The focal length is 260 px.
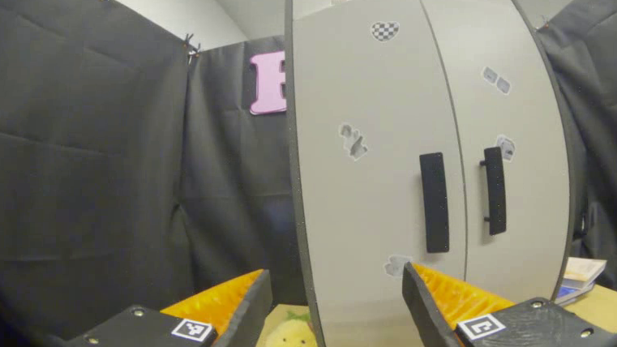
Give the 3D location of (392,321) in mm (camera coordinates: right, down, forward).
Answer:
(151, 337, 412)

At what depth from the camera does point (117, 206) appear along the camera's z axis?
2.724 ft

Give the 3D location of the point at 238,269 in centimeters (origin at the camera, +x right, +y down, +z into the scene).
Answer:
(-33.2, 52.2, 112.4)

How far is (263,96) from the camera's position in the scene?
3.965 feet

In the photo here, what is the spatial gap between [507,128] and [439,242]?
262 millimetres

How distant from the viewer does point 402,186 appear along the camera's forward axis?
410mm

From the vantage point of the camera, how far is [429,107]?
39.2 centimetres

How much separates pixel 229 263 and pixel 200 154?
0.610 metres

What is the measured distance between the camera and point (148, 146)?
1031 mm

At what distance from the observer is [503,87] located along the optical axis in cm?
35.8

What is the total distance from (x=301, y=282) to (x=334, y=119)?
0.923 meters

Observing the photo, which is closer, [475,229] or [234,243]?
[475,229]

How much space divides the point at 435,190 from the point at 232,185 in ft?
3.185

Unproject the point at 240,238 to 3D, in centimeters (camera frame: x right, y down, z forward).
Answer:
(-31.3, 34.5, 113.3)

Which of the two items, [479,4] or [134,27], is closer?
[479,4]

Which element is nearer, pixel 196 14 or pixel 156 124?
pixel 156 124

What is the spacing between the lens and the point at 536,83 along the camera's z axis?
0.338m

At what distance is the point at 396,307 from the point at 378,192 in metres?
0.260

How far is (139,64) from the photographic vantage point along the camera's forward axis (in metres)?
0.964

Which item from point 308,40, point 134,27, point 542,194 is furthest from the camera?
point 134,27

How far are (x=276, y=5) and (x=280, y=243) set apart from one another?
334.1cm

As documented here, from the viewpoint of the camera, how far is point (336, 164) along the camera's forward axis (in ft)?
1.485

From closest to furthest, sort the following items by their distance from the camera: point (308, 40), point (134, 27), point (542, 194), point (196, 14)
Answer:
point (542, 194) < point (308, 40) < point (134, 27) < point (196, 14)
